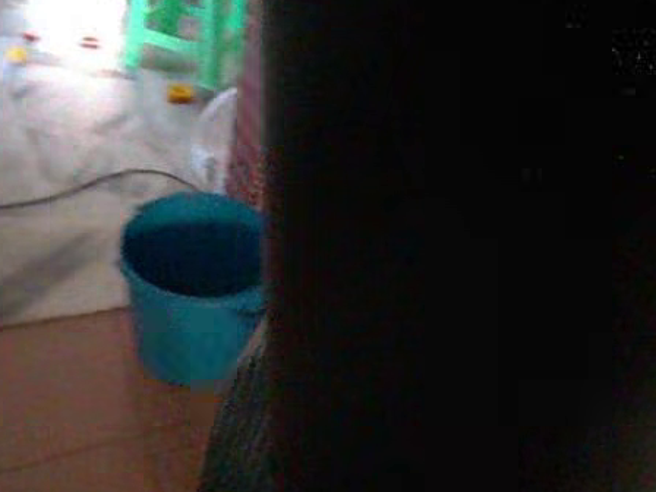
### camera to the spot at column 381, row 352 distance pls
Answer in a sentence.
The photo places the spot at column 381, row 352 at a depth of 6.5 centimetres.

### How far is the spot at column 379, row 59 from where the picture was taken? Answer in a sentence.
The spot at column 379, row 59 sits 5.3 centimetres from the camera.

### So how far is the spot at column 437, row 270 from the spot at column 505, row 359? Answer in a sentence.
The distance separating the spot at column 437, row 270 and the spot at column 505, row 359 is roughly 1.3 centimetres.

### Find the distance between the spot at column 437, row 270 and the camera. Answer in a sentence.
In this image, the depth of the spot at column 437, row 270 is roughly 6.0 centimetres.

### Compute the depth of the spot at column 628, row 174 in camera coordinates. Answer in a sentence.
The depth of the spot at column 628, row 174 is 5.5 centimetres.

